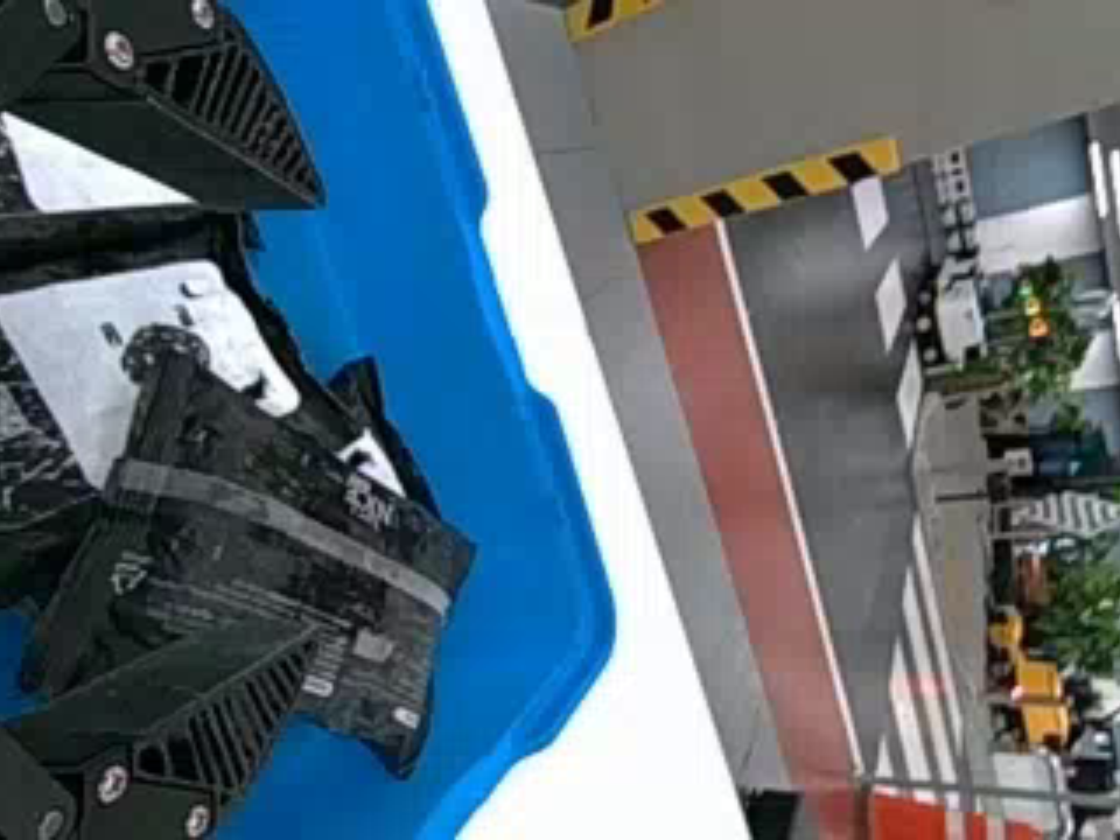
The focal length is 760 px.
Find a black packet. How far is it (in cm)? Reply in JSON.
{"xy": [243, 533], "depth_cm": 20.2}
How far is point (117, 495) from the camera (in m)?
0.193
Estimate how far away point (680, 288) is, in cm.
282.6
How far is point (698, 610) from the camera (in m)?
2.458
